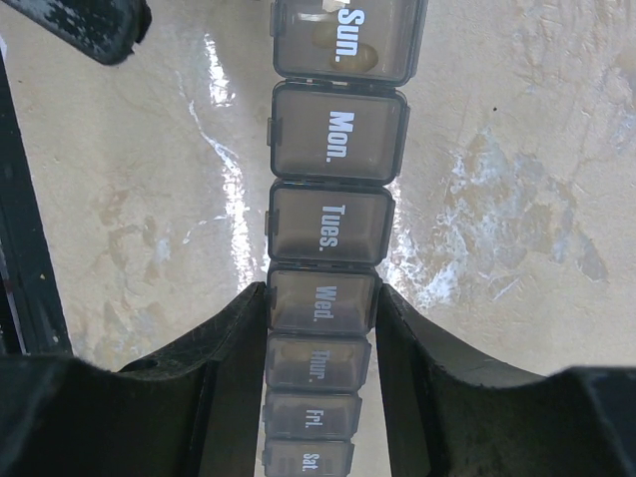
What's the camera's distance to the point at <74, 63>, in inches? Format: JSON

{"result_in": 8.8}

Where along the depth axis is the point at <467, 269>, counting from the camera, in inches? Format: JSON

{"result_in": 9.1}

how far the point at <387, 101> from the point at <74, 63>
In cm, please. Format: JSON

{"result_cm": 20.3}

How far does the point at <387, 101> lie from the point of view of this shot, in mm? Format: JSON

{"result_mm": 110}

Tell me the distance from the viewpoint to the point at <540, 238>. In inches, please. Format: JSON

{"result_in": 8.9}

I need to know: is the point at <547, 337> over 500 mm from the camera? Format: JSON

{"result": false}

